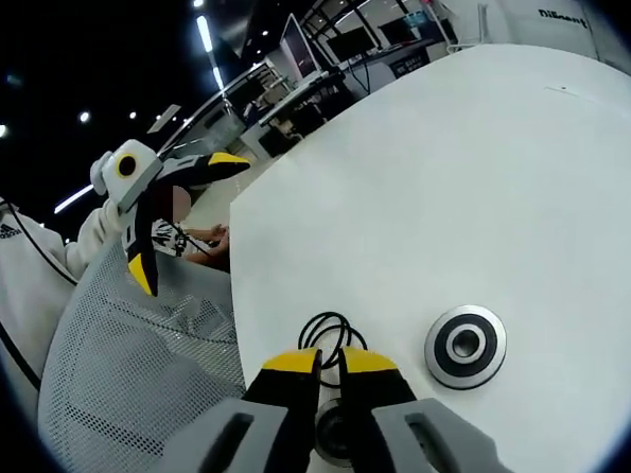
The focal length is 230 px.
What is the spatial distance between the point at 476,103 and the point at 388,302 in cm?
31.7

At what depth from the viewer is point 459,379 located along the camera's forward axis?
0.069m

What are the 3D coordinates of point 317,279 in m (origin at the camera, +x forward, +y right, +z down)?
(0.190, 0.002, 0.037)

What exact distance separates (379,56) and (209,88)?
449.3cm

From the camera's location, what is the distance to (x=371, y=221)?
0.650ft

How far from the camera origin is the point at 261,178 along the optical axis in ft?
1.702

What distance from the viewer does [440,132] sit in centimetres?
22.6

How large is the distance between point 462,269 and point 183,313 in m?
0.264

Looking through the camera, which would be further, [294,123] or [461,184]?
[294,123]

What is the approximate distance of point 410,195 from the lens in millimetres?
189

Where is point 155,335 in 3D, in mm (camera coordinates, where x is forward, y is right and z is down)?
(164, -159, 96)

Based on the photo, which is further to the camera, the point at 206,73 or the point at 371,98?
the point at 206,73

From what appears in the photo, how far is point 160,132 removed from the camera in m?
4.064

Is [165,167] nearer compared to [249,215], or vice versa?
[165,167]

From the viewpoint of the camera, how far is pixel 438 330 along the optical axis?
0.296 feet

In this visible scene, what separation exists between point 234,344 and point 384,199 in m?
0.220

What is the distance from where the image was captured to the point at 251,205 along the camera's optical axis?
42.4cm

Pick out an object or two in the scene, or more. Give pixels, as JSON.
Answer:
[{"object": "white mesh chair", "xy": [133, 374]}]
